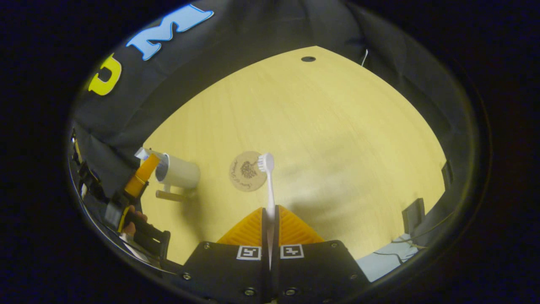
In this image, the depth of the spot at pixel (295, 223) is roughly 11.0 centimetres.
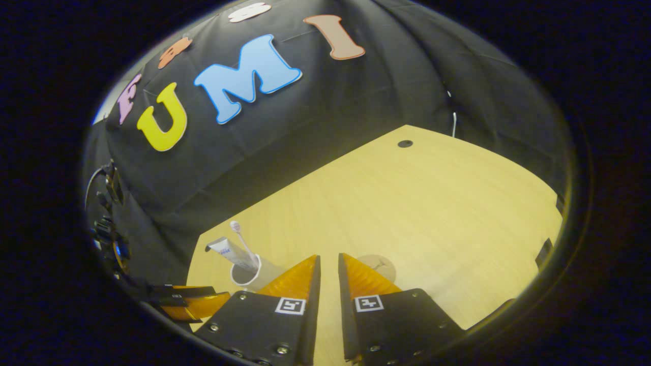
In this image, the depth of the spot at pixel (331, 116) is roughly 53.0 centimetres.
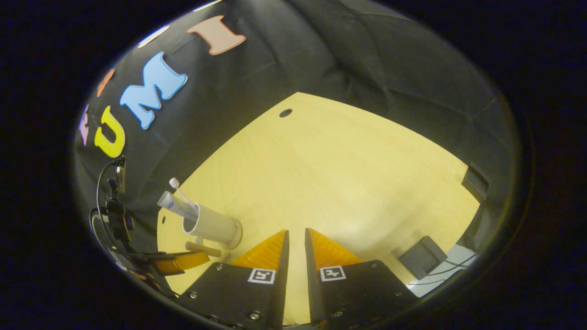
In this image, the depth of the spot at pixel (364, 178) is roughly 23.6 centimetres.
